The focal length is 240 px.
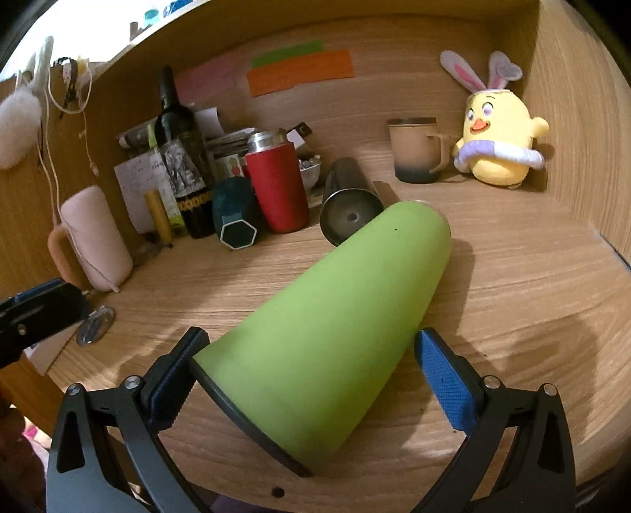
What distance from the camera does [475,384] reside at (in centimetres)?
6.2

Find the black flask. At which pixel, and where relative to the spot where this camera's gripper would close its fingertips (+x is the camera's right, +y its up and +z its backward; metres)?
(349, 205), offset (0.035, 0.088, -0.089)

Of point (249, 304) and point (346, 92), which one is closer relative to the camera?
point (249, 304)

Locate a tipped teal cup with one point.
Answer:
[235,221]

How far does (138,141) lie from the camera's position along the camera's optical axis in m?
0.33

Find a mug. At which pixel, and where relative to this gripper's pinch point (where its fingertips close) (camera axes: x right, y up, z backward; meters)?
[414, 150], offset (0.168, 0.217, -0.211)

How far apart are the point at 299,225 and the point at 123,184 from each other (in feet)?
1.19

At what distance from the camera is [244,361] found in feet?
0.24

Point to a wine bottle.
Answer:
(178, 158)

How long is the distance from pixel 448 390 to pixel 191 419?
135 mm

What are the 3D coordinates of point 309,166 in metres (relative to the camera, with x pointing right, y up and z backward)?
(-0.002, 0.162, -0.393)

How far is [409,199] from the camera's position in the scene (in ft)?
1.06

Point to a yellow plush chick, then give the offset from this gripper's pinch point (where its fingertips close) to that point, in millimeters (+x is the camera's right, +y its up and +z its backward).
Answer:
(499, 138), offset (282, 221, -118)

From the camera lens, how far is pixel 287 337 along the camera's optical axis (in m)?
0.08

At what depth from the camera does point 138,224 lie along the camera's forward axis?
0.39 m

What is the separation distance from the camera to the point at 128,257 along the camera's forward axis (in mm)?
301

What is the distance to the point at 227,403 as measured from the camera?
0.204ft

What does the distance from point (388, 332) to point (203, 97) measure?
0.56 meters

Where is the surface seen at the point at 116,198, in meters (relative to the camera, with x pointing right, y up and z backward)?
(-0.369, 0.121, -0.341)

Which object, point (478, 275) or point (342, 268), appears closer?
point (342, 268)

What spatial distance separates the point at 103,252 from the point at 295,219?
10.96 inches

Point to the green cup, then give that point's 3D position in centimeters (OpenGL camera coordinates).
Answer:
(335, 316), at (0.9, -2.0, -8.8)

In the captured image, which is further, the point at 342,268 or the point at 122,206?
the point at 122,206
